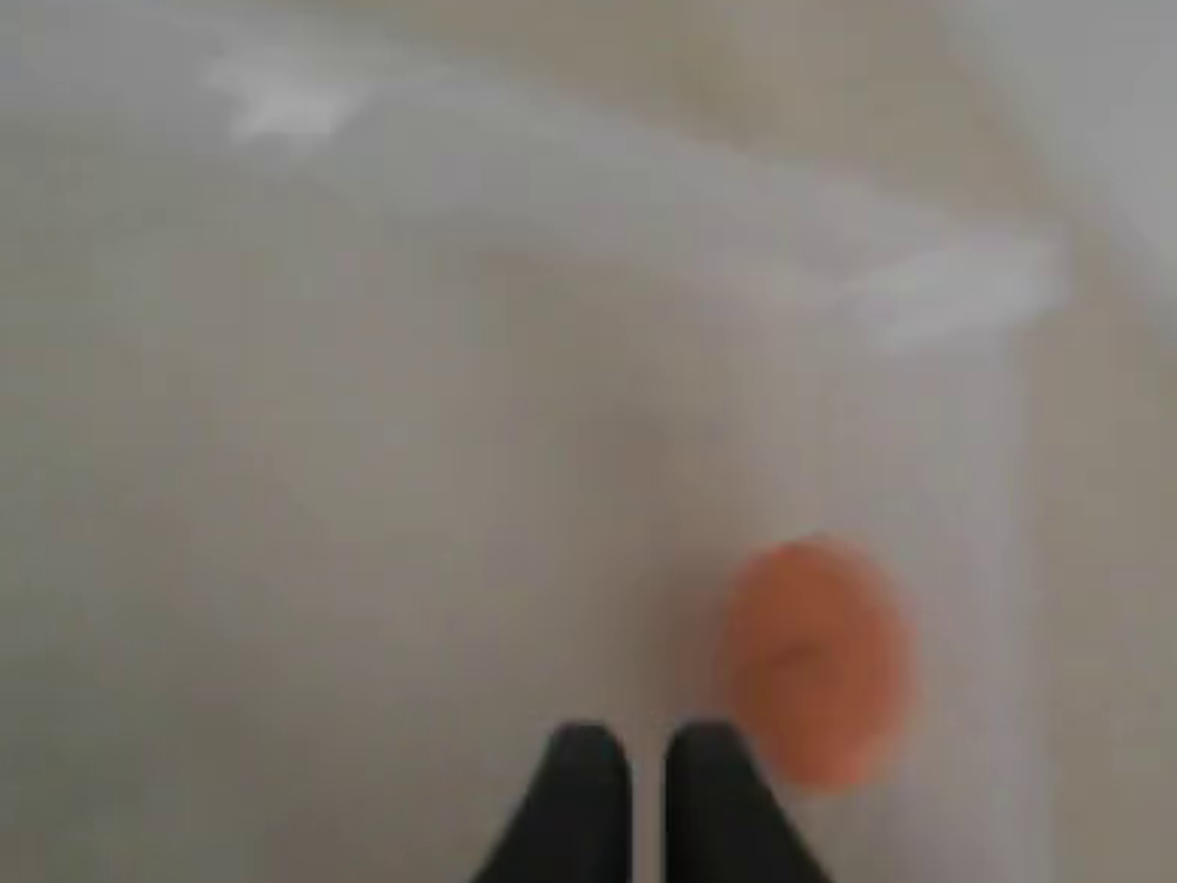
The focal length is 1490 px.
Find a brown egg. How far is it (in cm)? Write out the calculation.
Pixel: (812, 630)
Opposite edges: (816, 539), (816, 787)
Size in pixels = 787 − 539 = 248 px
Physical size ≈ 5.6 cm
Distance from the camera = focal length × physical size / size in pixels = 1490 × 5.6 / 248 = 33.6 cm
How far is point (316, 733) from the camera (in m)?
0.307
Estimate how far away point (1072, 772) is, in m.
0.391
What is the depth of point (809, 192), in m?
0.392
